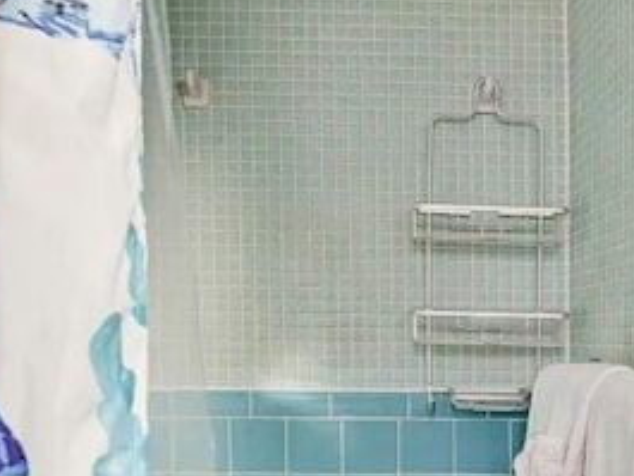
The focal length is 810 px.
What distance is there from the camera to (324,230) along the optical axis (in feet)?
5.93

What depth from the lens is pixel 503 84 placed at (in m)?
1.79

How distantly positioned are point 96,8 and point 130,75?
0.13 ft

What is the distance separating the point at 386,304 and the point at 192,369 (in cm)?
113

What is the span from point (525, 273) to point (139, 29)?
137 centimetres

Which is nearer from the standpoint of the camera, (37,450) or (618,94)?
(37,450)

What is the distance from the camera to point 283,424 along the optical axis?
5.80ft

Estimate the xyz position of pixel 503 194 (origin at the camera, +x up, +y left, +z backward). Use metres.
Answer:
(0.10, -0.42, -1.78)

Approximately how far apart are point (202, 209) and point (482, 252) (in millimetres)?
617

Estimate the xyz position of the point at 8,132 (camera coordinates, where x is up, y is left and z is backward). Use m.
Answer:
(0.05, 0.16, -0.47)

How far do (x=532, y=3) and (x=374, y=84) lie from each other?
15.6 inches

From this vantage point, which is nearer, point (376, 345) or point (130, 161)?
point (130, 161)

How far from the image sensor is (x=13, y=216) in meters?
0.47

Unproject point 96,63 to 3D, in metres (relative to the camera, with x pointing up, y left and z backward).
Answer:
(0.09, 0.12, -0.48)

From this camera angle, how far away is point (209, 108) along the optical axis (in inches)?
72.8

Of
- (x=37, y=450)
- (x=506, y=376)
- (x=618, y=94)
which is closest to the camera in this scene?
(x=37, y=450)

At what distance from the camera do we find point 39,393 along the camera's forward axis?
459 mm

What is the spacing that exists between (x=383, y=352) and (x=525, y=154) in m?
0.54

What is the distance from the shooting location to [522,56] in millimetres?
1785

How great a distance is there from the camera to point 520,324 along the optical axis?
1.74 m

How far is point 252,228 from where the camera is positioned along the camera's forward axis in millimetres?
1823

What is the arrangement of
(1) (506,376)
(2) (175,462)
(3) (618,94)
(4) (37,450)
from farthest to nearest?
(1) (506,376)
(3) (618,94)
(2) (175,462)
(4) (37,450)
